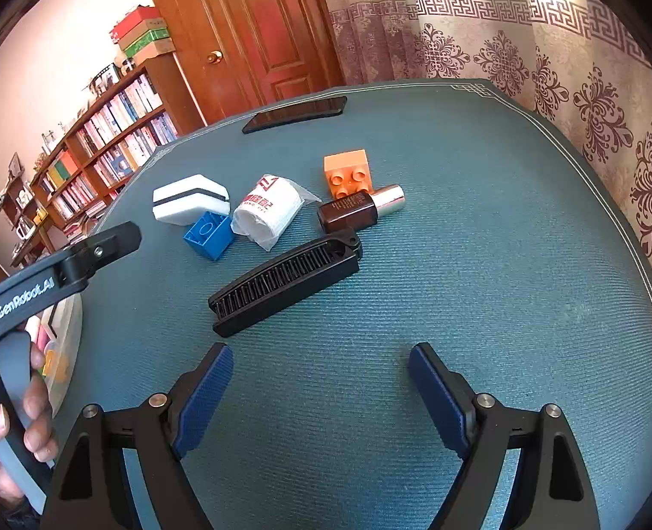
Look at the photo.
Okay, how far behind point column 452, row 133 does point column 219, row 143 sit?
147 mm
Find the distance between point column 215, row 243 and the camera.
186 mm
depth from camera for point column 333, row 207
171 mm
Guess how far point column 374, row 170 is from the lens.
219 mm
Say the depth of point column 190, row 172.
340 mm
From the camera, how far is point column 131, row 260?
239 mm
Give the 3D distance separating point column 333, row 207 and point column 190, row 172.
287 mm
